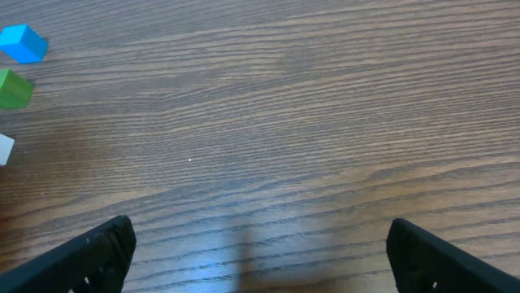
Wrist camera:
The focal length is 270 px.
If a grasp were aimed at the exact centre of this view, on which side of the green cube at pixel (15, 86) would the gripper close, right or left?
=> Right
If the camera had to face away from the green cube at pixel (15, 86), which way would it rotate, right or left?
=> Right
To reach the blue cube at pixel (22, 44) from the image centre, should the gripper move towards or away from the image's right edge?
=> Away from
